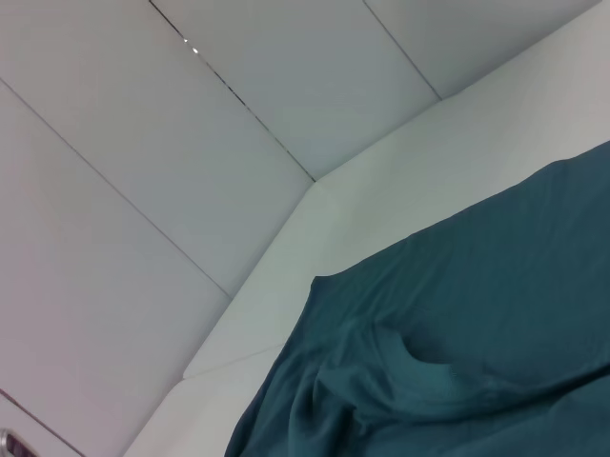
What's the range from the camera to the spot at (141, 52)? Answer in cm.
about 119.7 cm

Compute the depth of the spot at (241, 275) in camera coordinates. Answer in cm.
about 118.8 cm

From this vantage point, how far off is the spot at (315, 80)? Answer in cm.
about 119.0 cm

